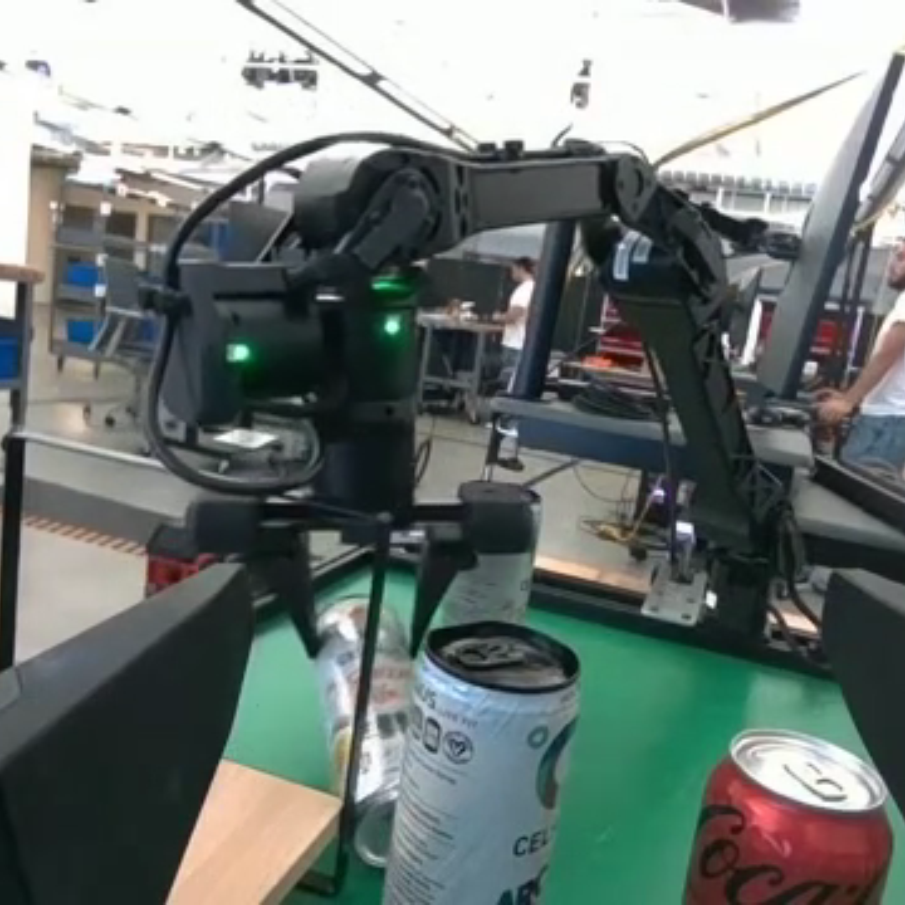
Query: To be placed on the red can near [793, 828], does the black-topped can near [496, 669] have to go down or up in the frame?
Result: Down
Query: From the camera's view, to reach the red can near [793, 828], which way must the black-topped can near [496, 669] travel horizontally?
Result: Right
